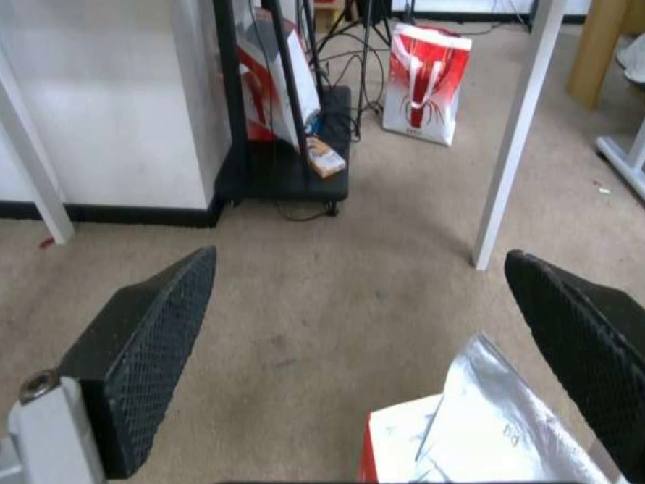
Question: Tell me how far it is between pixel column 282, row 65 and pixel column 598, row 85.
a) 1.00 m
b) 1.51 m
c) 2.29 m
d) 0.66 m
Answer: b)

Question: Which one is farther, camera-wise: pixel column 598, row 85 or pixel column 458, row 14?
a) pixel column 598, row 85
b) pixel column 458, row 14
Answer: b)

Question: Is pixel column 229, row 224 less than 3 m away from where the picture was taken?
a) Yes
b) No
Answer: a)

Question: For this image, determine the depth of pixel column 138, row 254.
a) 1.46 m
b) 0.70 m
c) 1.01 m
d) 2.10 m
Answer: c)

